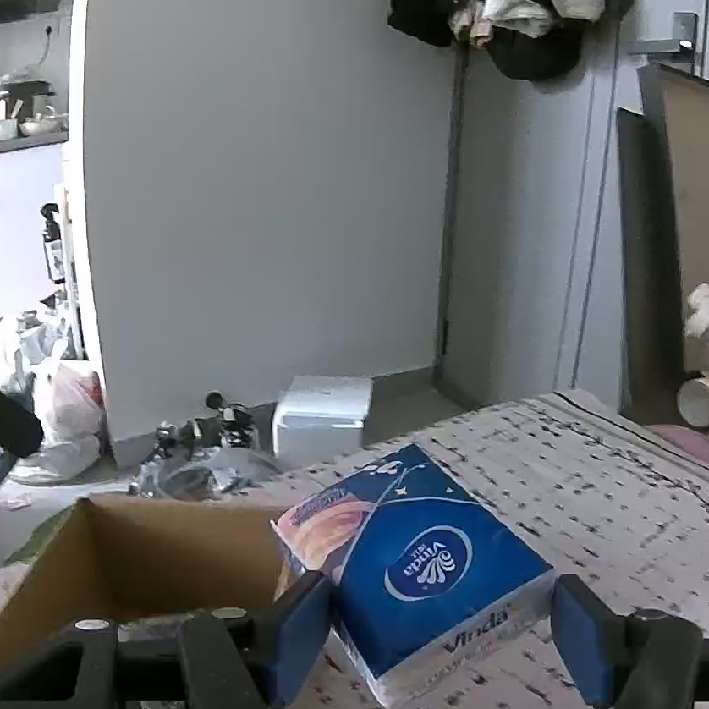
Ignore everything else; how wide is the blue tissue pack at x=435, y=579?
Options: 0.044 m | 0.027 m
0.044 m
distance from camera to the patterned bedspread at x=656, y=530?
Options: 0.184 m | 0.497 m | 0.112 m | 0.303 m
0.497 m
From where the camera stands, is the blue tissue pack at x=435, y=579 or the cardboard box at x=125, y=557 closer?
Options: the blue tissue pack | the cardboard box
the blue tissue pack
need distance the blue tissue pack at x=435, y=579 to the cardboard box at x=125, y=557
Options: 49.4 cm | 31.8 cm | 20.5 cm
31.8 cm
